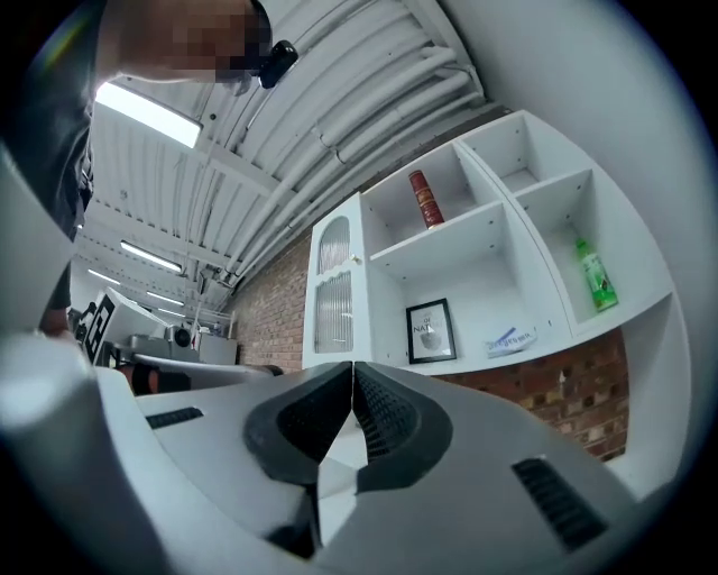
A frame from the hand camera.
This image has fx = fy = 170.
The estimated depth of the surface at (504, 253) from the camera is 43 cm.
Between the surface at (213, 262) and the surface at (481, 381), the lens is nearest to the surface at (481, 381).
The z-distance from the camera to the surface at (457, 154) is 45 cm.
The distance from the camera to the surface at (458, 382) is 49 cm.
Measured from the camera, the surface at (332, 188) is 126 cm away.
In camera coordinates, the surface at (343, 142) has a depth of 109 cm.
